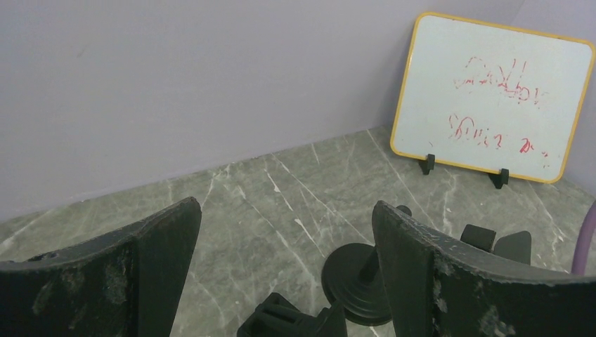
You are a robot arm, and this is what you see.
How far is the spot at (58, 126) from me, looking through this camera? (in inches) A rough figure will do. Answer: Roughly 15 inches
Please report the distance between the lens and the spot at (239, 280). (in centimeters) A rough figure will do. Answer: Roughly 39 centimeters
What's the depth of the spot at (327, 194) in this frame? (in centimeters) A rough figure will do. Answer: Roughly 53 centimeters
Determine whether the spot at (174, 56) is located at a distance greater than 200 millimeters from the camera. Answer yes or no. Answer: Yes
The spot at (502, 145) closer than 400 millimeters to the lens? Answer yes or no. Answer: No
